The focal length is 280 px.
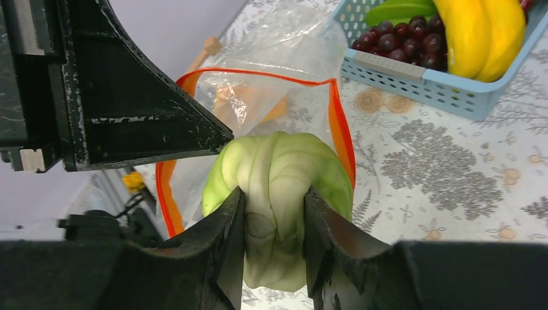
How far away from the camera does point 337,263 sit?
0.067m

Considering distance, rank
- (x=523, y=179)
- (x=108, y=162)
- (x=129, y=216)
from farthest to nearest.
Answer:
1. (x=129, y=216)
2. (x=523, y=179)
3. (x=108, y=162)

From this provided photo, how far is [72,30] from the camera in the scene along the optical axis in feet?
0.375

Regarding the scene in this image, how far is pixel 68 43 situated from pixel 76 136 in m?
0.039

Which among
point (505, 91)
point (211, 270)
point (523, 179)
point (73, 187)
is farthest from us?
point (73, 187)

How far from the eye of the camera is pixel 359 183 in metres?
0.347

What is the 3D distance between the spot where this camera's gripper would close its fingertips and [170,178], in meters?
0.072

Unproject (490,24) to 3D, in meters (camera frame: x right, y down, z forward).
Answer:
(0.206, -0.129, 0.266)

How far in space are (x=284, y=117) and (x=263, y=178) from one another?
12.53 inches

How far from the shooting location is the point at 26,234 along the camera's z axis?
12.49 inches

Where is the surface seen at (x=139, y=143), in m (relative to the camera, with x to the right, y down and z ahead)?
(-0.073, -0.008, 0.149)

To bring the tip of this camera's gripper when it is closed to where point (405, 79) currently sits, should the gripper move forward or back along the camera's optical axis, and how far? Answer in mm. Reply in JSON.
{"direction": "forward", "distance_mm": 163}

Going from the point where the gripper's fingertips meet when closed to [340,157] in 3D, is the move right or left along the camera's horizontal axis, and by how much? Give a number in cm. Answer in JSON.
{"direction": "right", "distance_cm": 4.3}

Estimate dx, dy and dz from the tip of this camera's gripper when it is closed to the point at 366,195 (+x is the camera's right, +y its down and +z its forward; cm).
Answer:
(11.0, 2.7, 18.9)

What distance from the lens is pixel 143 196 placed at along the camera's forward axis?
1.743 feet

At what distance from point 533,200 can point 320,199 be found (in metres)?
0.268

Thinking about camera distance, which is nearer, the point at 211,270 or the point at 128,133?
the point at 211,270

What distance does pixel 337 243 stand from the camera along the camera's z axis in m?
0.072

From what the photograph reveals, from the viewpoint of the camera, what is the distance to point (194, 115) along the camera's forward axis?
16.0 cm

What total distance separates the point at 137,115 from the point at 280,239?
0.096 metres

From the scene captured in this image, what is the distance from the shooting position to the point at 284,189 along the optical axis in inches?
5.07

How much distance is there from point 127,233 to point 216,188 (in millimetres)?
380

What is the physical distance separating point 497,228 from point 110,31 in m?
0.345

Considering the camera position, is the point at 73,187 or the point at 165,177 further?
the point at 73,187

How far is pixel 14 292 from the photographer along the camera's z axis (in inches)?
1.19

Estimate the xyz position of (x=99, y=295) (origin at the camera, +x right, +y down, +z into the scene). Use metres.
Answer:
(-0.021, 0.016, 0.032)

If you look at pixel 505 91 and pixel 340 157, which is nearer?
pixel 340 157
